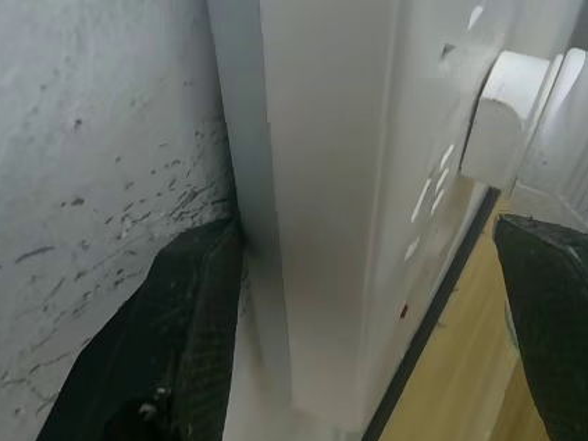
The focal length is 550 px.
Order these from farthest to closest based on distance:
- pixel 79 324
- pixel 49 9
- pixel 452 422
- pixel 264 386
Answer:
pixel 452 422, pixel 264 386, pixel 79 324, pixel 49 9

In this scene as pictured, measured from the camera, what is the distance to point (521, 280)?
0.275 ft

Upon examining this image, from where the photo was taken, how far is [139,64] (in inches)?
2.80

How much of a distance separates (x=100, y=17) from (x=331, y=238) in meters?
0.048

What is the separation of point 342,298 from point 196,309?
0.121ft

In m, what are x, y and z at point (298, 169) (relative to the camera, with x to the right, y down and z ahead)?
(0.001, -0.008, 0.082)

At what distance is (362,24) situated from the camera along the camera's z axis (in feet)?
0.208

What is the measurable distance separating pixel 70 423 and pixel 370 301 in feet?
0.188

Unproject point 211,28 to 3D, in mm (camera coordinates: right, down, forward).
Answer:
(-12, -27, 77)

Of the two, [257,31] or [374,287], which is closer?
[257,31]

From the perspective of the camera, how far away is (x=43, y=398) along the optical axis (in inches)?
3.15

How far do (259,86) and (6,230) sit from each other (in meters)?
0.037

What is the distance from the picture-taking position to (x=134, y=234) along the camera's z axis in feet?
0.270

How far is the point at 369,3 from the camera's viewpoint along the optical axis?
0.061 metres

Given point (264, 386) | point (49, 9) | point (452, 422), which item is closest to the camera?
point (49, 9)

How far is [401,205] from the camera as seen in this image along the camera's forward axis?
0.097 m

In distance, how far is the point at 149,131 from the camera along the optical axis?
77 millimetres

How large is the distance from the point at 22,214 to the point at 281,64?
37mm

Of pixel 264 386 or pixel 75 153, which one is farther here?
pixel 264 386

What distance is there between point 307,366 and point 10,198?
7.5 centimetres

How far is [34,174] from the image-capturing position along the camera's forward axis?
66 mm

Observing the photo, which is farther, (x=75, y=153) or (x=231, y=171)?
(x=231, y=171)

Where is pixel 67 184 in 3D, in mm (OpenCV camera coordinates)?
(-28, -5, 70)
